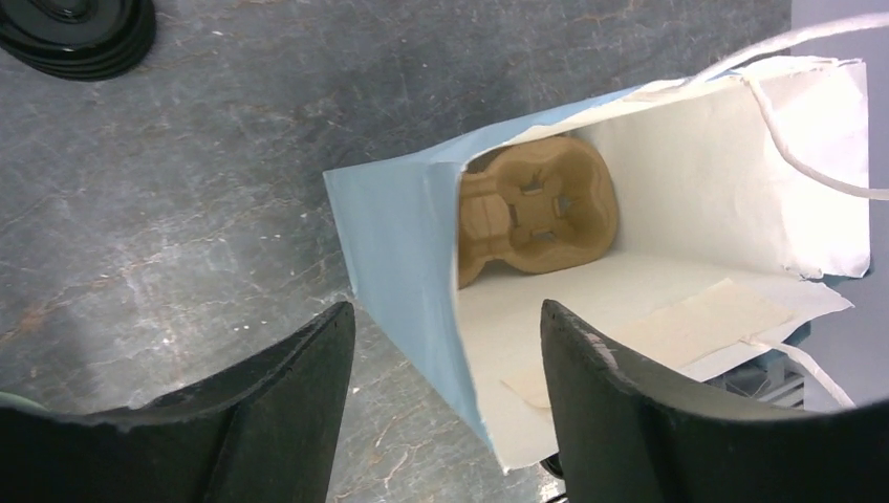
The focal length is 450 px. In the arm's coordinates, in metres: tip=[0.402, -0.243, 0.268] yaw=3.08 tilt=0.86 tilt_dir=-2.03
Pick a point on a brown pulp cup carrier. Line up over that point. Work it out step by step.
Brown pulp cup carrier: pixel (538, 203)
Spot straight below the gripper: (325, 246)
Offset right in the picture ≈ 0.181 m
Offset up in the picture ≈ 0.034 m
Picture right, in the arm's axes = (cos(yaw), sin(yaw)) = (cos(3.08), sin(3.08)) = (-0.998, 0.062)
Picture up, in the arm's axes = (-sin(yaw), cos(yaw)) = (-0.062, -0.998)
Move = offset right × picture right + offset up × picture up = 0.181 × (-0.998, 0.062) + 0.034 × (-0.062, -0.998) = (-0.183, -0.023) m
Target = tip + move = (0.402, -0.243) + (-0.183, -0.023) = (0.219, -0.266) m
Length of the move = √((-0.183)² + (-0.023)²) = 0.184 m
Lined up already (within 0.02 m)? 0.184 ≥ 0.02, so no
